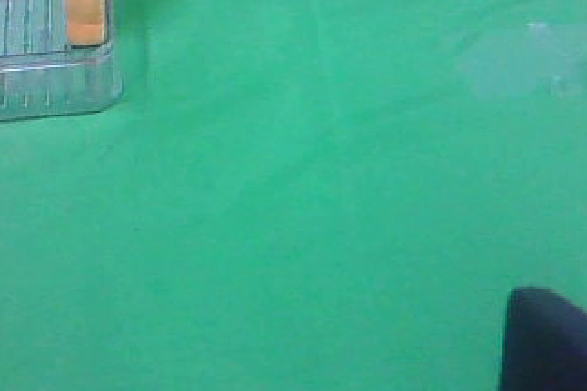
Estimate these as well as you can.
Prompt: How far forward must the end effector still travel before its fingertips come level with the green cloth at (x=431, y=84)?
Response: It's 34.2 cm.

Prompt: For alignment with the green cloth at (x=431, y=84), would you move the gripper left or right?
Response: Easy: right.

